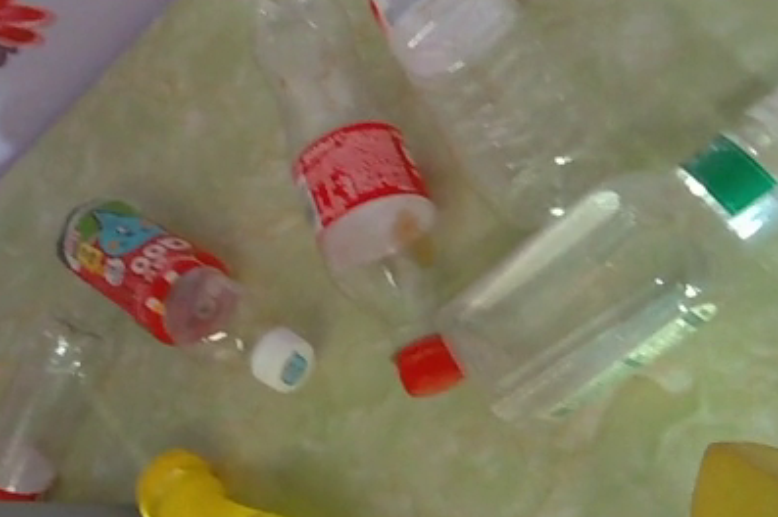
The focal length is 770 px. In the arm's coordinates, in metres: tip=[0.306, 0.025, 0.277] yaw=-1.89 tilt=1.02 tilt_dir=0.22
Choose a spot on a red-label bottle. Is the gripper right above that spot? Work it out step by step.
Red-label bottle: pixel (351, 181)
Spot straight below the gripper: (773, 490)
Offset right in the picture ≈ -0.137 m
Offset up in the picture ≈ 0.142 m
Picture right, in the arm's axes = (cos(yaw), sin(yaw)) = (cos(-1.89), sin(-1.89)) = (-0.314, -0.949)
Picture up, in the arm's axes = (-sin(yaw), cos(yaw)) = (0.949, -0.314)
Move = offset right × picture right + offset up × picture up = -0.137 × (-0.314, -0.949) + 0.142 × (0.949, -0.314) = (0.178, 0.085) m
Target = tip + move = (0.306, 0.025) + (0.178, 0.085) = (0.484, 0.110) m
Distance to move = √(0.178² + 0.085²) = 0.197 m
Lined up (within 0.02 m)? 0.197 ≥ 0.02, so no
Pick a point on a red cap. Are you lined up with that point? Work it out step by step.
Red cap: pixel (426, 363)
Spot straight below the gripper: (773, 490)
Offset right in the picture ≈ -0.117 m
Offset up in the picture ≈ 0.056 m
Picture right, in the arm's axes = (cos(yaw), sin(yaw)) = (cos(-1.89), sin(-1.89)) = (-0.314, -0.949)
Picture up, in the arm's axes = (-sin(yaw), cos(yaw)) = (0.949, -0.314)
Move = offset right × picture right + offset up × picture up = -0.117 × (-0.314, -0.949) + 0.056 × (0.949, -0.314) = (0.090, 0.093) m
Target = tip + move = (0.306, 0.025) + (0.090, 0.093) = (0.396, 0.118) m
Distance to move = √(0.090² + 0.093²) = 0.129 m
Lined up (within 0.02 m)? 0.129 ≥ 0.02, so no
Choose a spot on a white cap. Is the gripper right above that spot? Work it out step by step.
White cap: pixel (283, 357)
Spot straight below the gripper: (773, 490)
Offset right in the picture ≈ -0.202 m
Offset up in the picture ≈ 0.069 m
Picture right, in the arm's axes = (cos(yaw), sin(yaw)) = (cos(-1.89), sin(-1.89)) = (-0.314, -0.949)
Picture up, in the arm's axes = (-sin(yaw), cos(yaw)) = (0.949, -0.314)
Move = offset right × picture right + offset up × picture up = -0.202 × (-0.314, -0.949) + 0.069 × (0.949, -0.314) = (0.129, 0.170) m
Target = tip + move = (0.306, 0.025) + (0.129, 0.170) = (0.435, 0.195) m
Distance to move = √(0.129² + 0.170²) = 0.213 m
Lined up (within 0.02 m)? 0.213 ≥ 0.02, so no
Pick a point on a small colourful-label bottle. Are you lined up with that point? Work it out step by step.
Small colourful-label bottle: pixel (145, 275)
Spot straight below the gripper: (773, 490)
Offset right in the picture ≈ -0.285 m
Offset up in the picture ≈ 0.125 m
Picture right, in the arm's axes = (cos(yaw), sin(yaw)) = (cos(-1.89), sin(-1.89)) = (-0.314, -0.949)
Picture up, in the arm's axes = (-sin(yaw), cos(yaw)) = (0.949, -0.314)
Move = offset right × picture right + offset up × picture up = -0.285 × (-0.314, -0.949) + 0.125 × (0.949, -0.314) = (0.208, 0.231) m
Target = tip + move = (0.306, 0.025) + (0.208, 0.231) = (0.514, 0.256) m
Distance to move = √(0.208² + 0.231²) = 0.311 m
Lined up (within 0.02 m)? 0.311 ≥ 0.02, so no
